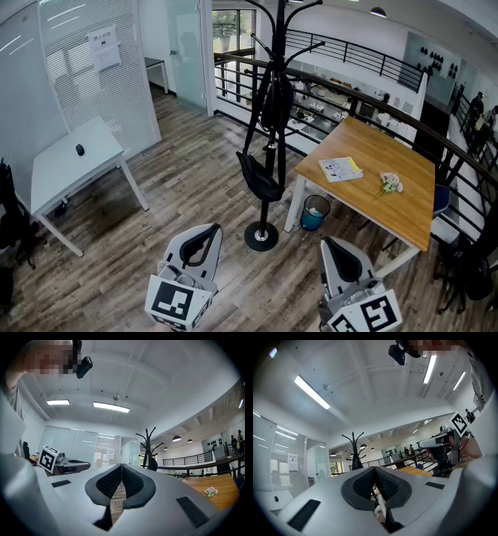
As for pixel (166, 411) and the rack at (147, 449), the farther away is pixel (166, 411).
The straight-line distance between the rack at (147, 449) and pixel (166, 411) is 1.9 metres.
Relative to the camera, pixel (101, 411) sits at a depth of 2.8 metres.
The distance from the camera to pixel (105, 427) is 2.8 metres.
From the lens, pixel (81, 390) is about 1.8 metres away.
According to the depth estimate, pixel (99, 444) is 2.4 metres from the camera.
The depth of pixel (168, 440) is 5.3 metres.
